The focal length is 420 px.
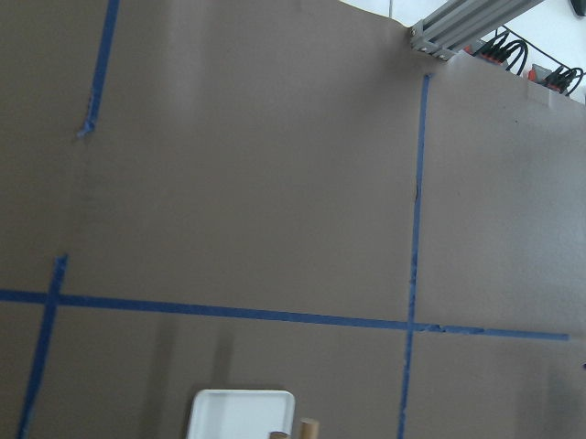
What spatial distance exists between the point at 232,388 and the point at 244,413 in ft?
0.098

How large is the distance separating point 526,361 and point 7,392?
25.37 inches

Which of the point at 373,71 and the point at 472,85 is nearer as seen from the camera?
the point at 373,71

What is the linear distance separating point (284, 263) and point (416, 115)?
0.281 meters

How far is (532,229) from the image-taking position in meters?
0.655

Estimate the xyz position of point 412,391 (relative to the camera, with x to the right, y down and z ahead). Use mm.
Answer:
(149, 214, 531)

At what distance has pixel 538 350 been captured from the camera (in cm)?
63.5

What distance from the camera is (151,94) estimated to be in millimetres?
431

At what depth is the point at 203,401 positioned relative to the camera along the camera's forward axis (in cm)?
42.2

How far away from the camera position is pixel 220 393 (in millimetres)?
430

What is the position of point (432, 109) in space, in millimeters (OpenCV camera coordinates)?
(195, -156, 592)

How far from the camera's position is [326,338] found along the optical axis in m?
0.488

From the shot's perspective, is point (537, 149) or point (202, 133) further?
point (537, 149)

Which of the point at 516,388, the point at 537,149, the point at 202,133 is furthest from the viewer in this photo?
the point at 537,149

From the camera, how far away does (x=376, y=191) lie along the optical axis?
538 mm

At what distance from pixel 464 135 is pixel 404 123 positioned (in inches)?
4.27

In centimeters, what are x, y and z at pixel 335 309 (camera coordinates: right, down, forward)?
(5.0, 10.3, 49.7)

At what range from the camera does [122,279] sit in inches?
15.84

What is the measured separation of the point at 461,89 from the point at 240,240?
0.403 m

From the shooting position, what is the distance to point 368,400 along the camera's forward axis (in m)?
0.504

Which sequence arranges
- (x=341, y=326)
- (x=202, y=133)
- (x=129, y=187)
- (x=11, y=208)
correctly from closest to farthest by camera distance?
(x=11, y=208) → (x=129, y=187) → (x=202, y=133) → (x=341, y=326)

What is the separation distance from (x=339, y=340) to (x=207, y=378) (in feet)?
0.514

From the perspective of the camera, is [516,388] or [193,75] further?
[516,388]
